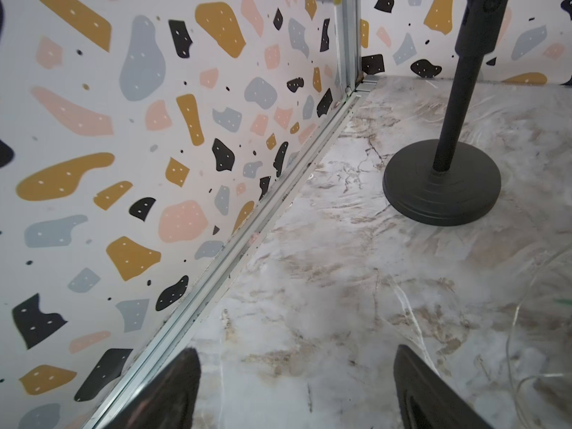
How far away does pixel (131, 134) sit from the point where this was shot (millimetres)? 239mm
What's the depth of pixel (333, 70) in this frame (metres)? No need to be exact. 0.45m
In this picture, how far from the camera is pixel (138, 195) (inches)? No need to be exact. 10in
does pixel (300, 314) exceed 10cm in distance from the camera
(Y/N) Y
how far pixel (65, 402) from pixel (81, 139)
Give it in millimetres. 259mm
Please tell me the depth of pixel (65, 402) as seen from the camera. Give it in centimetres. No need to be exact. 26cm
